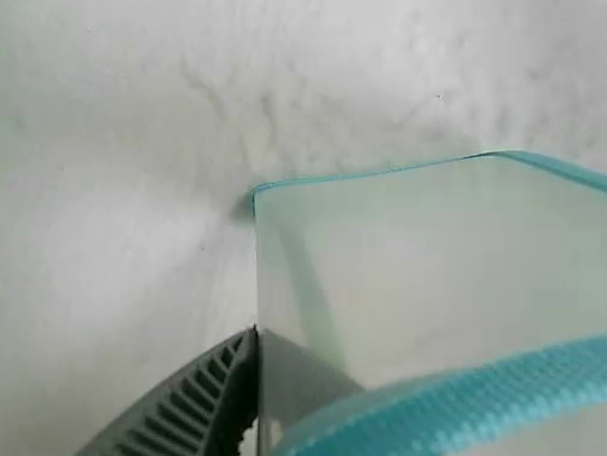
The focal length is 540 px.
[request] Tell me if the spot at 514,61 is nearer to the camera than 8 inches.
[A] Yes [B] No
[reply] B
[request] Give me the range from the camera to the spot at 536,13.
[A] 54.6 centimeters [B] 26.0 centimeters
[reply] B
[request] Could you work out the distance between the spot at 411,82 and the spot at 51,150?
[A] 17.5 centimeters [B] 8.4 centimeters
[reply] A
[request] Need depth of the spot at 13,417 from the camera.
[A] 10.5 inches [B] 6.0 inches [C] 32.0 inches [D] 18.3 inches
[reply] A
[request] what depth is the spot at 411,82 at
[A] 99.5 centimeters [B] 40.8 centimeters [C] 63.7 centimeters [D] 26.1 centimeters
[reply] D
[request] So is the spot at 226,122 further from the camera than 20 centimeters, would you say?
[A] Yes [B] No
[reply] A
